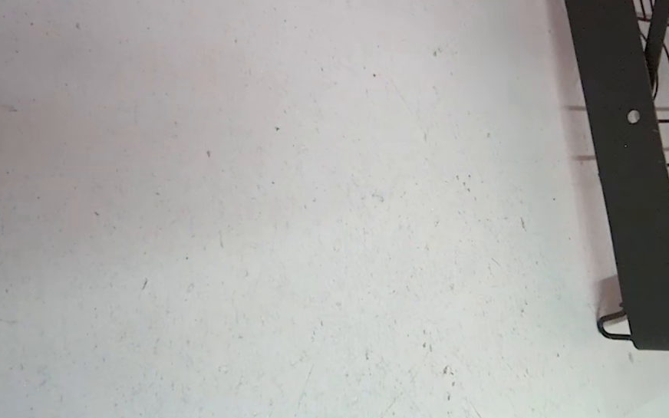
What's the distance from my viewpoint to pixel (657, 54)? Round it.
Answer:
31 centimeters
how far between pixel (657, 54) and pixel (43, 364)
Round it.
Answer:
36 centimeters
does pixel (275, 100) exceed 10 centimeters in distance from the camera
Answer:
Yes
